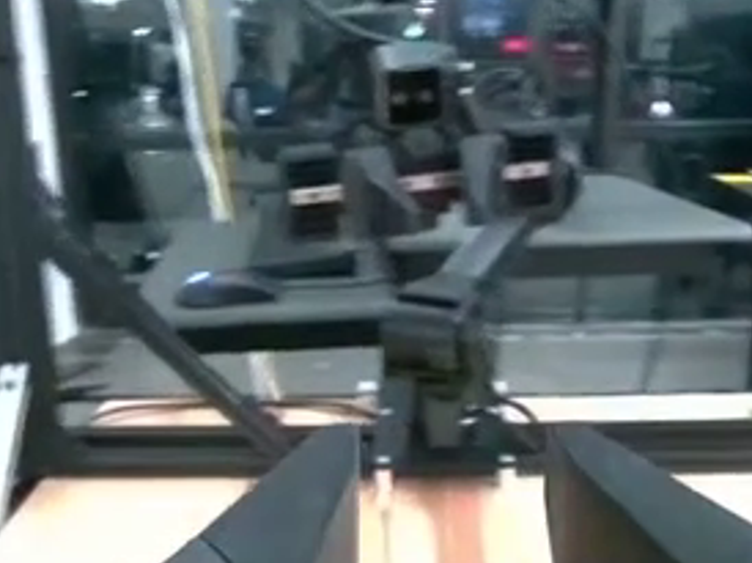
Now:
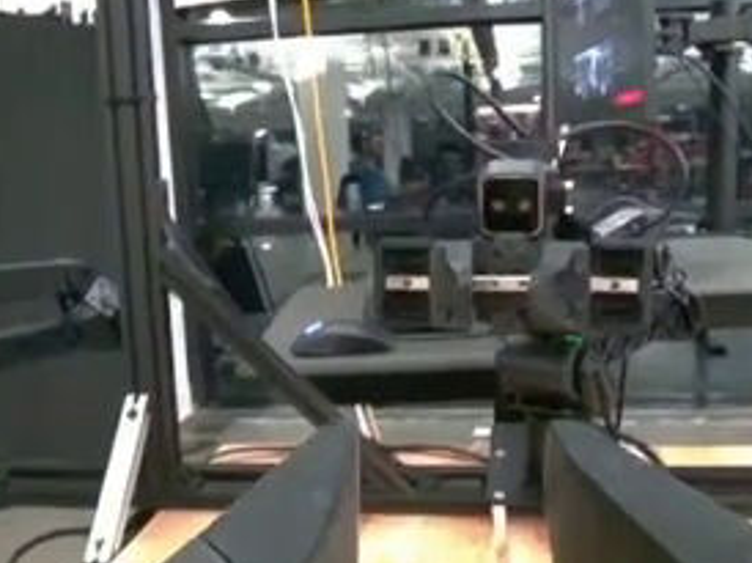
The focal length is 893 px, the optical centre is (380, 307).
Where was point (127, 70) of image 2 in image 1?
out of view
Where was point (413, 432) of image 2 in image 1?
[298, 385]
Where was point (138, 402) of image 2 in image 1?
[16, 372]
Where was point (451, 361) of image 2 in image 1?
[337, 310]
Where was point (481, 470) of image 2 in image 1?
[368, 429]
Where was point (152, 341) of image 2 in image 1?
[23, 296]
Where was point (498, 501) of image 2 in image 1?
[383, 465]
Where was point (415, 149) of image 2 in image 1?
[306, 53]
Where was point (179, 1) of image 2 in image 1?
out of view
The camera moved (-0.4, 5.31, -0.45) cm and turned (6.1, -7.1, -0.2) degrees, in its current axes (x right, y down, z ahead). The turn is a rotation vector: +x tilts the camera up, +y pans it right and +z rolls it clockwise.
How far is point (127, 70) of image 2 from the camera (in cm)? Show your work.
Match in image 1: out of view, so can't triangulate
Depth by eye ≈ 76.2 cm
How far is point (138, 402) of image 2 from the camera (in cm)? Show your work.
Match in image 1: (16, 372)
Lens distortion: small
Corrected for the turn = (16, 372) rotated by (-6.1, 7.1, 0.2) degrees = (135, 463)
Shift in y = 463 − 402 = 61 px
Pixels from centre = 463 − 307 = 156 px
Depth = (focal length × move down − pixels from centre × move ahead) / shift = (893 × 5.31 − 156 × (-0.45)) / 61 = (4741.83 − (-70.2)) / 61 = 4812.03 / 61 = 78.9 cm
